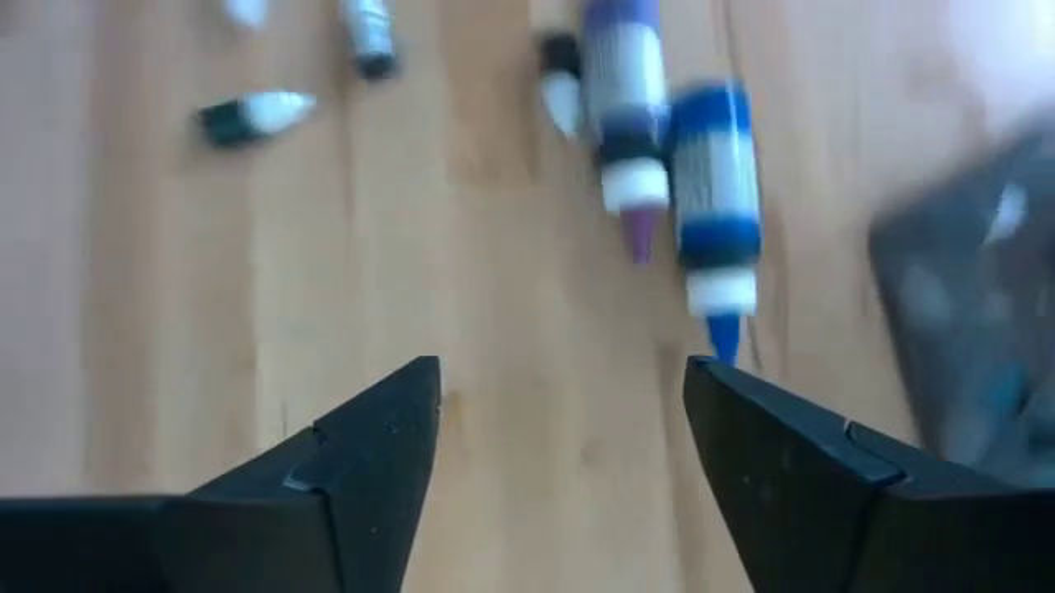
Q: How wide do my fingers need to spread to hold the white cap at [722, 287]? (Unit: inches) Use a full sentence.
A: The white cap at [722, 287] has a width of 0.7 inches.
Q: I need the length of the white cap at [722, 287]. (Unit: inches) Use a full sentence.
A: Along its longest axis, the white cap at [722, 287] measures 1.1 inches.
